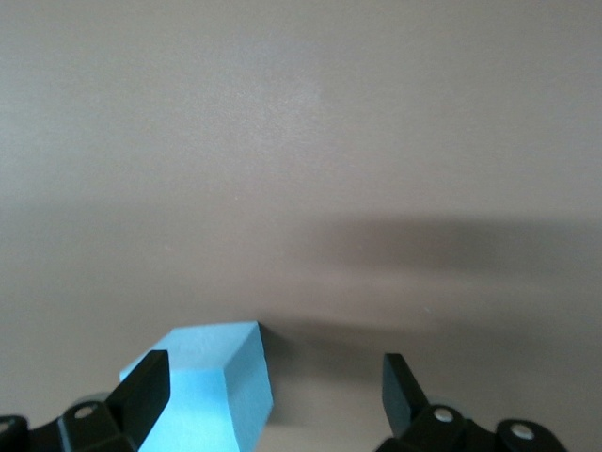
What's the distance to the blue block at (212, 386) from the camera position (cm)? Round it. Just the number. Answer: 18
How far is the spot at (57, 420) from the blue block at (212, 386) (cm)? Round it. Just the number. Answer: 8
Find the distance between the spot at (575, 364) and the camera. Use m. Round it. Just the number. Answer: 0.20
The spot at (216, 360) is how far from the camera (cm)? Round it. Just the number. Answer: 19
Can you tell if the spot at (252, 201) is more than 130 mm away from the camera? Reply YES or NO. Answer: YES
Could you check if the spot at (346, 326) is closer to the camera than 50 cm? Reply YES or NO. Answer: YES
